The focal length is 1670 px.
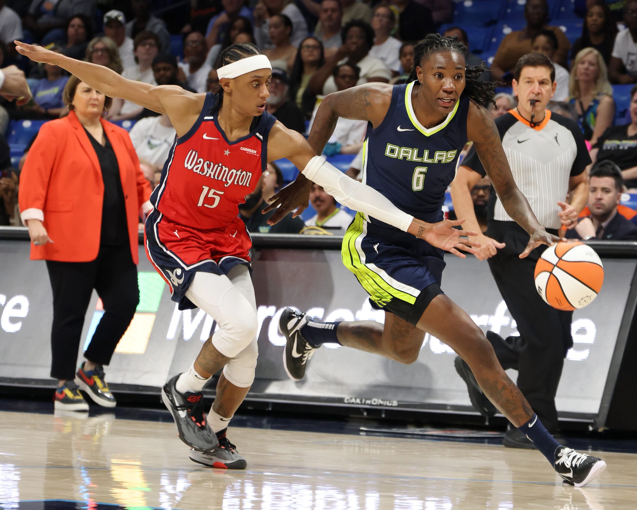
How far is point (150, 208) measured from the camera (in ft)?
37.6

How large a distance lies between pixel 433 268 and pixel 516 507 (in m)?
2.44

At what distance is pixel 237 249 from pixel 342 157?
1127cm

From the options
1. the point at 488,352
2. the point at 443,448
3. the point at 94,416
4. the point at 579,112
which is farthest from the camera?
the point at 579,112

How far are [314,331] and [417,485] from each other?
276cm

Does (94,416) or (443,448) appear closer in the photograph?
(443,448)

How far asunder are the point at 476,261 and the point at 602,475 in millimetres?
3742

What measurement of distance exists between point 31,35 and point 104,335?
51.8 feet

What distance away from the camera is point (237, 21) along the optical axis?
22.5 meters

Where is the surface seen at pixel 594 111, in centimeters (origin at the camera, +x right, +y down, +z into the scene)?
(284, -148, 1719)

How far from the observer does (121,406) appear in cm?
1287

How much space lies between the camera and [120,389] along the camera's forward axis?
12.8 metres

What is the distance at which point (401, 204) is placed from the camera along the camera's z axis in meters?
8.59

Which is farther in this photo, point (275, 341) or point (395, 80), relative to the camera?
point (395, 80)

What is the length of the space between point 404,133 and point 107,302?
433 cm

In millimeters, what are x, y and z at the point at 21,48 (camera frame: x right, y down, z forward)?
(-1432, -999, 8062)

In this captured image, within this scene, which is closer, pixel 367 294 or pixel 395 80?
pixel 367 294

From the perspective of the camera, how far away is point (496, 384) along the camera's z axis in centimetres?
769

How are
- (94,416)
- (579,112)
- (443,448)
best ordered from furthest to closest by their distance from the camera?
(579,112)
(94,416)
(443,448)

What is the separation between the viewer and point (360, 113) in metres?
8.66

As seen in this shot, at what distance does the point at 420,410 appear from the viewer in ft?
37.3

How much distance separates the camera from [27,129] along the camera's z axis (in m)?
23.6

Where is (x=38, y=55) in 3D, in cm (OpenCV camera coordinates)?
(-137, -98, 816)
